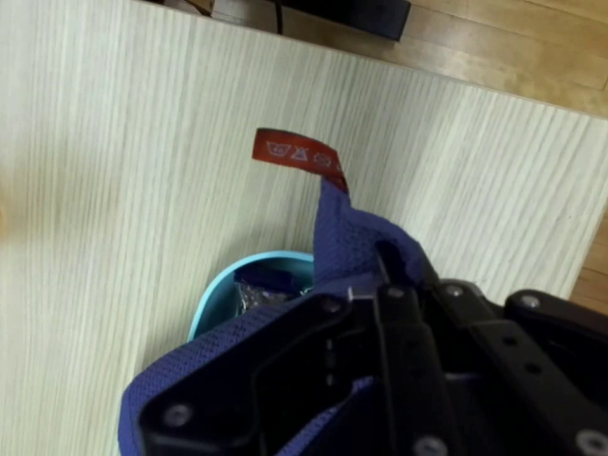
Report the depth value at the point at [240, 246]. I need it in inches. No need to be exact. 13 in
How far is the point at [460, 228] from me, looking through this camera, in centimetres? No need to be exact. 30 cm
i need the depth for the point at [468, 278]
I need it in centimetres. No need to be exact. 31 cm
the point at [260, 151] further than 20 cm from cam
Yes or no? Yes
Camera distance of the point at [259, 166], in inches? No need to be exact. 12 in
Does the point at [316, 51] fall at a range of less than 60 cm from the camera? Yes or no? Yes
